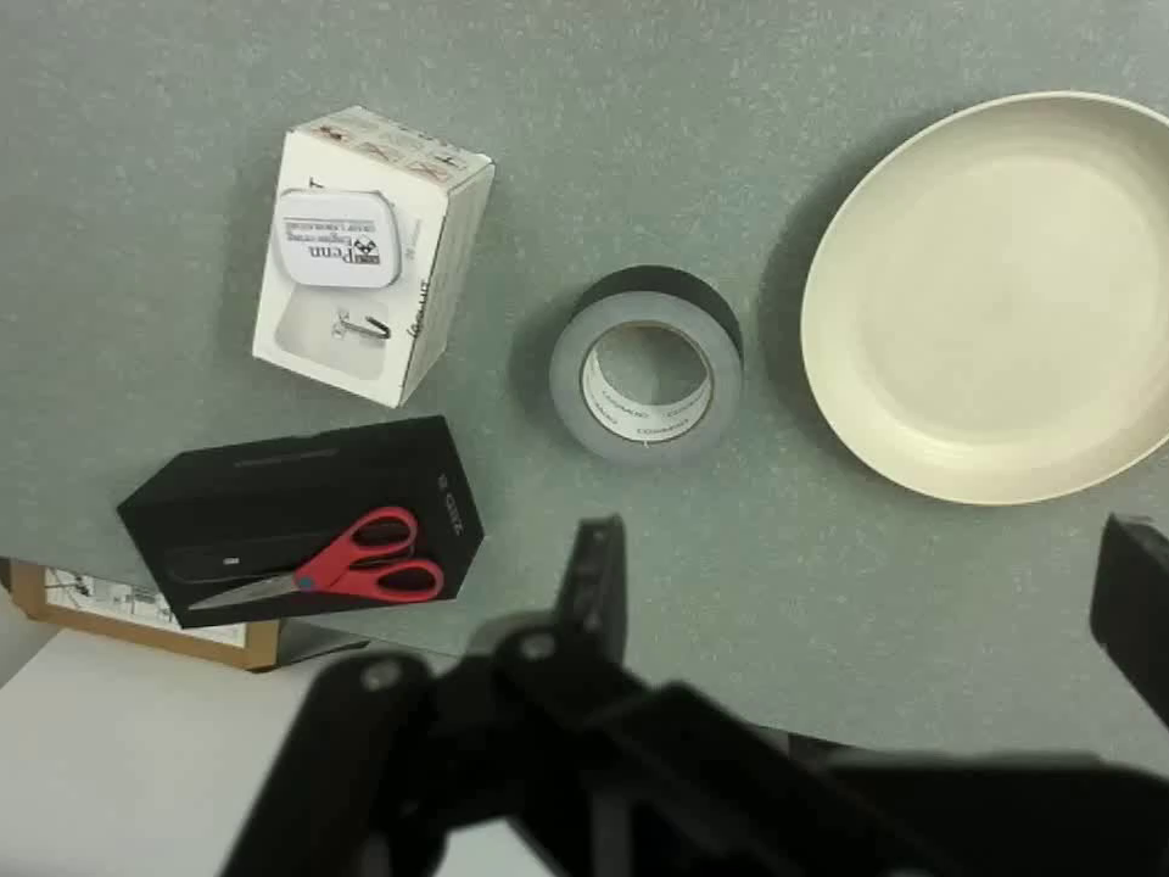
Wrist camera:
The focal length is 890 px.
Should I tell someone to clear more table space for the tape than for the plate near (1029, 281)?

no

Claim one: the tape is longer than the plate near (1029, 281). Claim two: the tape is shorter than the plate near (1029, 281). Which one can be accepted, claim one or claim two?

claim two

